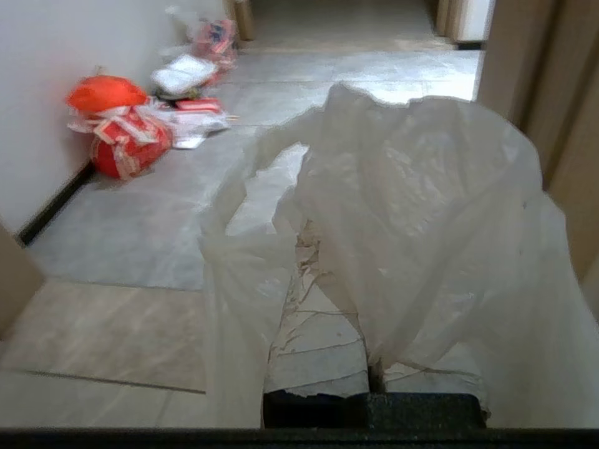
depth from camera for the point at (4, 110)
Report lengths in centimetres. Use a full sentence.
The depth of the point at (4, 110) is 111.6 cm.
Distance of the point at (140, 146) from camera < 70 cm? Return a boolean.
false
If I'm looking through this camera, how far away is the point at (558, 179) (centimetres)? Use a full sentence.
From the lens, the point at (558, 179) is about 34.7 cm away.
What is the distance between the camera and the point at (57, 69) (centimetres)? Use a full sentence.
In this image, the depth of the point at (57, 69) is roughly 128.2 cm.
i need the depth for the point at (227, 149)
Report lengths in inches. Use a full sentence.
From the viewpoint of this photo, the point at (227, 149) is 58.3 in away.
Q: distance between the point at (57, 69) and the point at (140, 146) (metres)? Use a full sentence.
Going straight from the point at (57, 69) to the point at (140, 146) covers 0.329 m.
